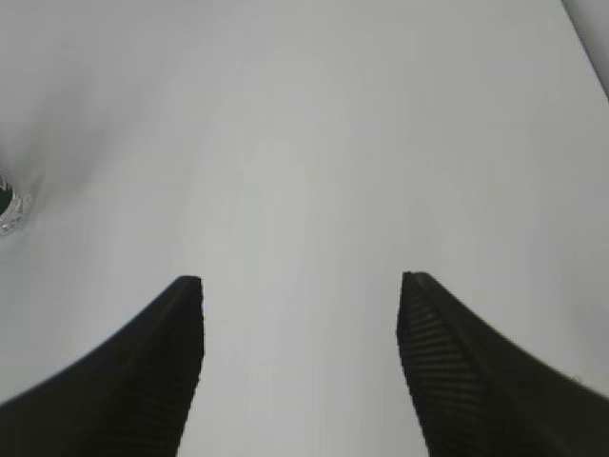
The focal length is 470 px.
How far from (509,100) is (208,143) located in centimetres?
34.6

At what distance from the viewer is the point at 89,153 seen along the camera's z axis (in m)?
0.531

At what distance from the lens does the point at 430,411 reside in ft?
0.323

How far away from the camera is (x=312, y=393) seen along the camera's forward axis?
1.274 ft

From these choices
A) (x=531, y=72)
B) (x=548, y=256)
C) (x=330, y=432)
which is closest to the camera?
(x=330, y=432)

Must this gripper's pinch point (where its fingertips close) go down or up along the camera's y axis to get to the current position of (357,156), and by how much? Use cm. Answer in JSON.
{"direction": "up", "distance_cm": 8.6}

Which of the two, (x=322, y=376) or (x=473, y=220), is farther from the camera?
(x=473, y=220)

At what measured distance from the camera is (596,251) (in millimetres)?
437

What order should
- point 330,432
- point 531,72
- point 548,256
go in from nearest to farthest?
point 330,432 → point 548,256 → point 531,72

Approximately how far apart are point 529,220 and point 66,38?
0.620m

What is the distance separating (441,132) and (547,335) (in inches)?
9.21

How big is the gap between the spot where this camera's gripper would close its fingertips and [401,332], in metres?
0.026

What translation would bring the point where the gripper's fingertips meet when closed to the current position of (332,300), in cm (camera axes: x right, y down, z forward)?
(2.5, 5.6, 30.8)

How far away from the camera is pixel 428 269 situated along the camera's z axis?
0.438 m

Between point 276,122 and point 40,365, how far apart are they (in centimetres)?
33.7

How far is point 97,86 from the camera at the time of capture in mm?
586

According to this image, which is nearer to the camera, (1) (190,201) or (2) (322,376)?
(2) (322,376)

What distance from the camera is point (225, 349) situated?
41.0 centimetres

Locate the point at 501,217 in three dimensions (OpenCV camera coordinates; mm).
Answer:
(192, 6, 461)

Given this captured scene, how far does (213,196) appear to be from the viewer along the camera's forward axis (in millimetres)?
493

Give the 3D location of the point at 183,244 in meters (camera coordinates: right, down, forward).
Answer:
(-0.123, 0.033, 0.466)

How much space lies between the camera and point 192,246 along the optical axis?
465 millimetres

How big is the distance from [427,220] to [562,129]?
0.192 meters

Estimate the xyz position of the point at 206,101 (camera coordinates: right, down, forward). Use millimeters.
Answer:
(-122, -133, 566)

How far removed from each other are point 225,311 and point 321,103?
0.271 m

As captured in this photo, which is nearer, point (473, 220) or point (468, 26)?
point (473, 220)

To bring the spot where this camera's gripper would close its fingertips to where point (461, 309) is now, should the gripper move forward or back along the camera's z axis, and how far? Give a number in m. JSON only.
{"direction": "back", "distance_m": 0.025}
